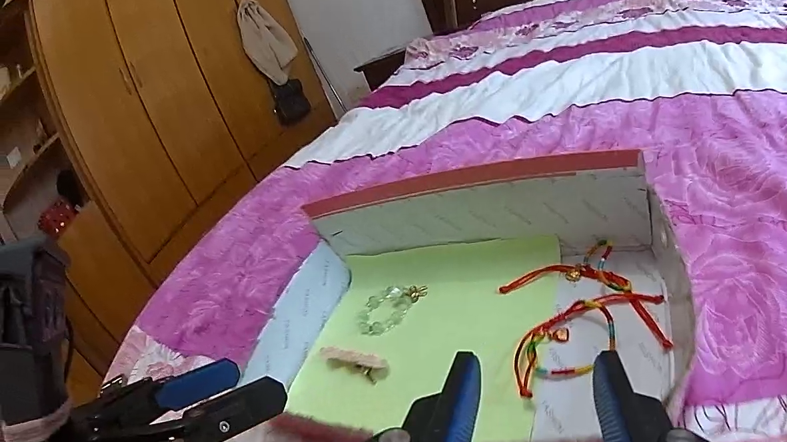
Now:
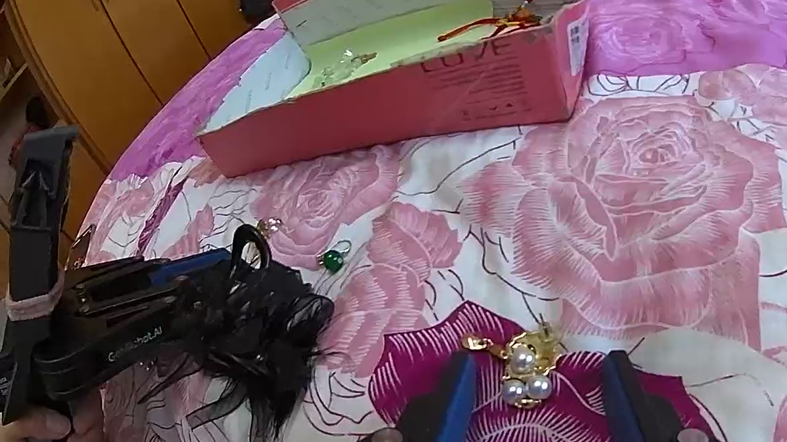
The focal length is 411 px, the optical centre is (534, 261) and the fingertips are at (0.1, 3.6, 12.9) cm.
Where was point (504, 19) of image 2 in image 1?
[577, 269]
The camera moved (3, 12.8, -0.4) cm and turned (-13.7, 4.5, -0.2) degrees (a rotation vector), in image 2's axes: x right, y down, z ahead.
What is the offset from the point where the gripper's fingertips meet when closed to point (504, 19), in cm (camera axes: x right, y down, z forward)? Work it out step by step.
Match in image 1: (577, 269)
Lens distortion: too large to triangulate
Depth by eye: about 27.6 cm
Right of the camera: about -2.3 cm
Down from the camera: about -18.6 cm
Offset = (right, down, depth) - fingertips = (-2.3, -18.6, 27.6) - (0.1, 3.6, 12.9) = (-2.4, -22.2, 14.7) cm
Between the fingers? no
